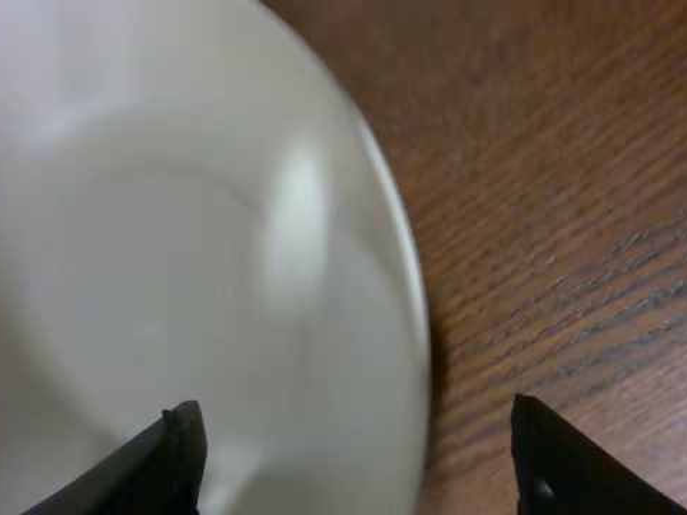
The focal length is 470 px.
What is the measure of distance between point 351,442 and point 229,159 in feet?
0.306

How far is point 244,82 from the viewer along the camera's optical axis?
5.72 inches

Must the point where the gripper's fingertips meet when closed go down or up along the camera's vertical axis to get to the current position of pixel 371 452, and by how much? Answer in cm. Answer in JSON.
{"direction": "down", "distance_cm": 2.0}

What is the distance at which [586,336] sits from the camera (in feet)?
0.381

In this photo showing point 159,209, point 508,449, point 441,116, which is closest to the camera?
point 508,449

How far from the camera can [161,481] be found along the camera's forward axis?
76 mm

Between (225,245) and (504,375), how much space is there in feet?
0.298

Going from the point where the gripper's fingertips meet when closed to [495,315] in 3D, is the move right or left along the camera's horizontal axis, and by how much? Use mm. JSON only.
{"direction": "right", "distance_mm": 40}

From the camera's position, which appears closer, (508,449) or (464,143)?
(508,449)

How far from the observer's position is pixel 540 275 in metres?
0.120

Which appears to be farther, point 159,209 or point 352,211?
point 159,209

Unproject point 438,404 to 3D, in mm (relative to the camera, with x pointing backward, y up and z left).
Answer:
(-126, -40, -26)

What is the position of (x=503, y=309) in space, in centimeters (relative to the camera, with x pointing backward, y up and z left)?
(-12.3, -1.4, -4.2)

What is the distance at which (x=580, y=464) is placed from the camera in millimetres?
65

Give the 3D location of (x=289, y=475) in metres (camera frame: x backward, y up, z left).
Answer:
(-0.136, -0.064, 0.016)

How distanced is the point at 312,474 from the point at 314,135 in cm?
9.9

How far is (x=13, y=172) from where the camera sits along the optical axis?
0.531ft

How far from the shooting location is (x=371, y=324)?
5.17 inches

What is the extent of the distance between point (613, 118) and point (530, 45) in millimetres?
30

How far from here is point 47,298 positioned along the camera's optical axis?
0.548 feet

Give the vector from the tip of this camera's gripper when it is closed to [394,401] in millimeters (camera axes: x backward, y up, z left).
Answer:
(-33, -5, -14)

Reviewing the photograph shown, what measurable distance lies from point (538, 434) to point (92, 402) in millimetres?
147

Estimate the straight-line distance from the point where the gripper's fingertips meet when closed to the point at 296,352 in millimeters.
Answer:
46

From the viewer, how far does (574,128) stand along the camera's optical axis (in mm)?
120

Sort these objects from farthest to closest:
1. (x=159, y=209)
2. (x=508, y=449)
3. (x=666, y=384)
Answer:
(x=159, y=209), (x=666, y=384), (x=508, y=449)

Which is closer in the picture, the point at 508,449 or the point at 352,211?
the point at 508,449
